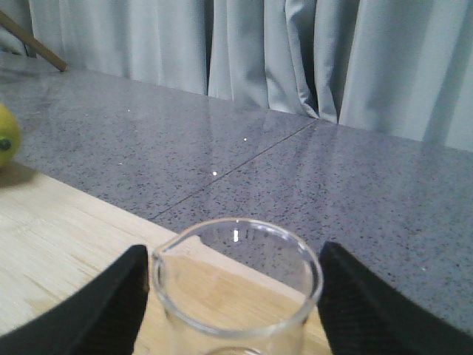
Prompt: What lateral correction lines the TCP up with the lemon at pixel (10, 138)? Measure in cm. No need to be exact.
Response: left by 16

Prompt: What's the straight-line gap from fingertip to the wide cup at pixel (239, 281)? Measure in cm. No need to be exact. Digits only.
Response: 7

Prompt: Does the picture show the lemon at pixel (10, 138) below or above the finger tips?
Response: above

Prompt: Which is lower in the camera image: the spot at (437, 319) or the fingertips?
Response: the spot at (437, 319)

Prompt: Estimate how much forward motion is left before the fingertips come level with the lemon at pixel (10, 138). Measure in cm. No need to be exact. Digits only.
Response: 16

